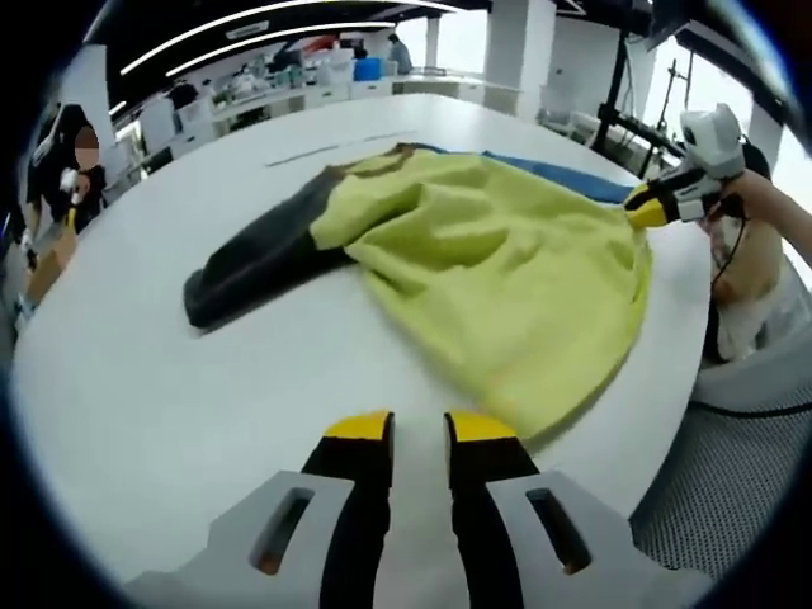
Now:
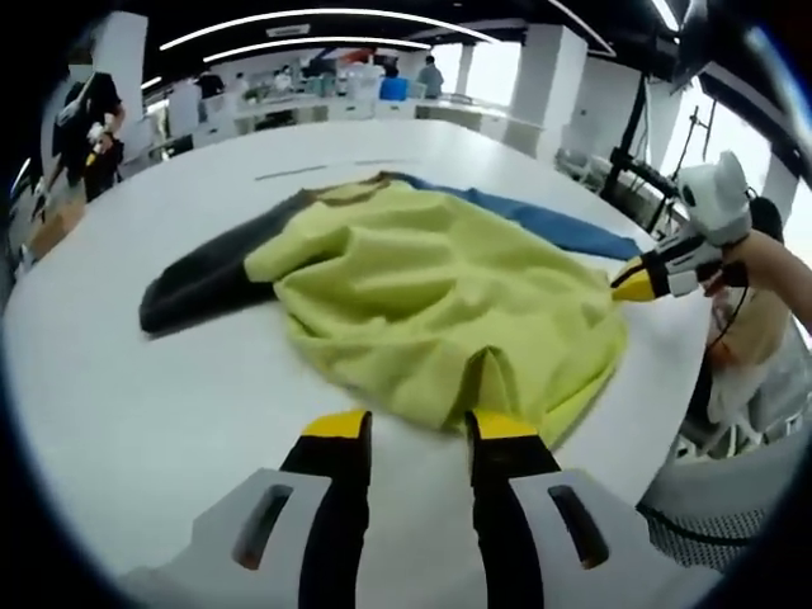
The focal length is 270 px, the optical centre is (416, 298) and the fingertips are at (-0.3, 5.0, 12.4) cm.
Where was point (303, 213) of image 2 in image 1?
[341, 186]
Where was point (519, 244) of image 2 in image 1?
[549, 194]
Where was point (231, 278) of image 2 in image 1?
[290, 254]
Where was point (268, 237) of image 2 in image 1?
[314, 211]
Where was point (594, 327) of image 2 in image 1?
[623, 260]
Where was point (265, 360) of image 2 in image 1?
[349, 325]
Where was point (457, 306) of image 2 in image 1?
[516, 251]
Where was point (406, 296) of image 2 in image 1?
[476, 243]
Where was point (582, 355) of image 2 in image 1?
[618, 285]
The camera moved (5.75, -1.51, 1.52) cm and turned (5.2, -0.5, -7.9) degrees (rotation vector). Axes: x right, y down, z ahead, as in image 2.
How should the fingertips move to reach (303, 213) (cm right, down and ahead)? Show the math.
In image 1: (341, 186)
Lens distortion: too large to triangulate
Estimated depth ~ 26.8 cm
Right of the camera ~ -12.4 cm
Down from the camera ~ -9.3 cm
From the fingertips = (right, down, depth) - fingertips = (-12.4, -9.3, 26.8) - (-0.3, 5.0, 12.4) = (-12.1, -14.3, 14.4) cm
Between the fingers? no
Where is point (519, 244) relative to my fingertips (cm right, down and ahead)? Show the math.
In image 1: (549, 194)
Lens distortion: too large to triangulate
Estimated depth ~ 23.9 cm
Right of the camera ~ 9.7 cm
Down from the camera ~ -5.1 cm
From the fingertips = (right, down, depth) - fingertips = (9.7, -5.1, 23.9) - (-0.3, 5.0, 12.4) = (10.0, -10.1, 11.5) cm
Between the fingers? no
